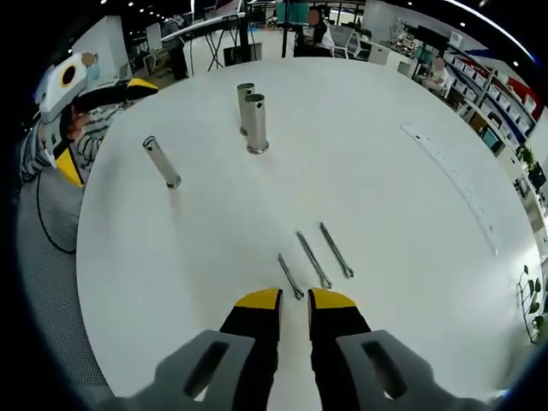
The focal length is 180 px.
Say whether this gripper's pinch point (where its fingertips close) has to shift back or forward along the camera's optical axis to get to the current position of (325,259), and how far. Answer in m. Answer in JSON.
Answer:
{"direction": "forward", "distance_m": 0.019}

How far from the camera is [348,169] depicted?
0.194 m

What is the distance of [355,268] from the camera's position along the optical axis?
0.140 m

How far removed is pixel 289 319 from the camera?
4.69 inches

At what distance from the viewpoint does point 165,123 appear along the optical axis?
23.9 centimetres

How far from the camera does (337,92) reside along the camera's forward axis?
303 mm

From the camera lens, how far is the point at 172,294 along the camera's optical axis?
0.397 feet

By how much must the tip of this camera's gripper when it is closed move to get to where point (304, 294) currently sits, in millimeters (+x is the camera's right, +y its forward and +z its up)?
(11, 4, -4)

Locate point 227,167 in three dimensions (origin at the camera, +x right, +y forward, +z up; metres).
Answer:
(-0.063, 0.189, 0.046)

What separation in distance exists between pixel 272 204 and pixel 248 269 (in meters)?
0.063

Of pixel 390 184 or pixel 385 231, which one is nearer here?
pixel 385 231

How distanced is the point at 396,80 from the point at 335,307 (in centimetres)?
76.9

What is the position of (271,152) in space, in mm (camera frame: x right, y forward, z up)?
(-16, 201, 65)

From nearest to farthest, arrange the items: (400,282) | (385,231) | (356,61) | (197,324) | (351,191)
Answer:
1. (197,324)
2. (400,282)
3. (385,231)
4. (351,191)
5. (356,61)

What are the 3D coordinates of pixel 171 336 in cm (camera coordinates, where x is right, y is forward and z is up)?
(-9.5, 10.2, -10.7)

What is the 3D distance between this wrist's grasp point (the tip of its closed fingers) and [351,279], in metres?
0.053

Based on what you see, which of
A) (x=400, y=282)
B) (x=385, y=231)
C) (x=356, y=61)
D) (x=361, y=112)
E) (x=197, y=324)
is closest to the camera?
(x=197, y=324)

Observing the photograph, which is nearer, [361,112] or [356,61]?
[361,112]

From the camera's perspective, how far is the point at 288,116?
0.794 feet

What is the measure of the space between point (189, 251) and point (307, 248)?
0.338 feet

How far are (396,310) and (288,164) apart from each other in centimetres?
18.3

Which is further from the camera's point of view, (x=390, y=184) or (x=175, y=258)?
(x=390, y=184)

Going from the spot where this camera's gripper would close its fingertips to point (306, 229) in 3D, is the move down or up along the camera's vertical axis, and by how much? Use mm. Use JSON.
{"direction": "up", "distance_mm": 45}

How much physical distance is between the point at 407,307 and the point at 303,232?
0.124m

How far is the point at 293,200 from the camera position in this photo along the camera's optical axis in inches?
6.72

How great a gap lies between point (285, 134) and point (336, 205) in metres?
0.114

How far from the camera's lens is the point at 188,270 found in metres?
0.133
